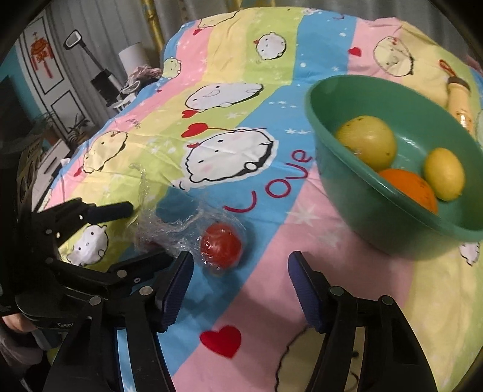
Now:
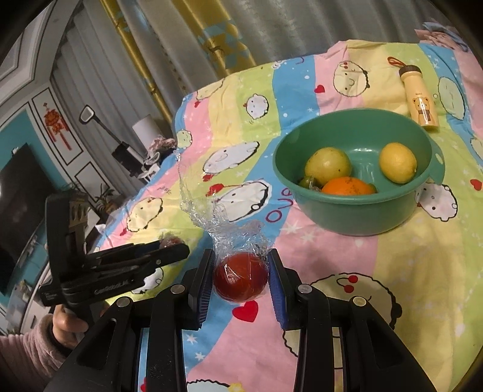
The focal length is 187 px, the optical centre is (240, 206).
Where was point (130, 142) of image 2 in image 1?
[114, 70]
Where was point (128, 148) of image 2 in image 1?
[110, 76]
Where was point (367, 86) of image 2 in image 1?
[410, 73]
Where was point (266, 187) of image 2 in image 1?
[269, 141]
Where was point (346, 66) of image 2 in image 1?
[394, 43]
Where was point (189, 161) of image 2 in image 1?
[170, 93]
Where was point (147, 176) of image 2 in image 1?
[120, 106]
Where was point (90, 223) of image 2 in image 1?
[59, 156]
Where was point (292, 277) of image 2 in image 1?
on the gripper
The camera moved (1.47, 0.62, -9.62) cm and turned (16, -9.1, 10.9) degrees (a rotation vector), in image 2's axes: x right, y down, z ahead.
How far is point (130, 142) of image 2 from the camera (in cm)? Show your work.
Same point in image 1: (114, 70)
Lens distortion: too large to triangulate
Estimated depth ≈ 143.7 cm
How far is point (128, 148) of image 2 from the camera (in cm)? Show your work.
Same point in image 1: (110, 76)
Lens distortion: too large to triangulate
Estimated depth ≈ 123.8 cm
